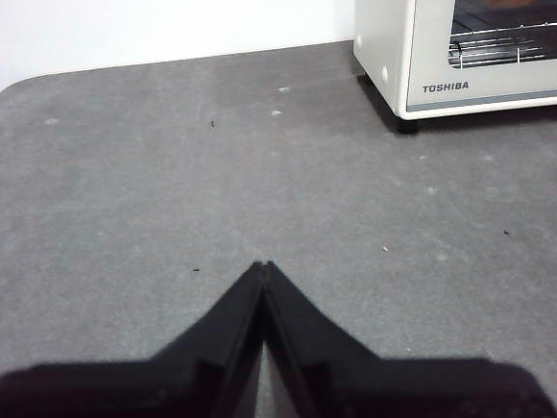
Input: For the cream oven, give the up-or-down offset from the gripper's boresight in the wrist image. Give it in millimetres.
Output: 63mm up.
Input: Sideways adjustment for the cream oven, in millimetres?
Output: 163mm right.
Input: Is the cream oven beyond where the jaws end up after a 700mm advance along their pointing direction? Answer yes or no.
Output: No.
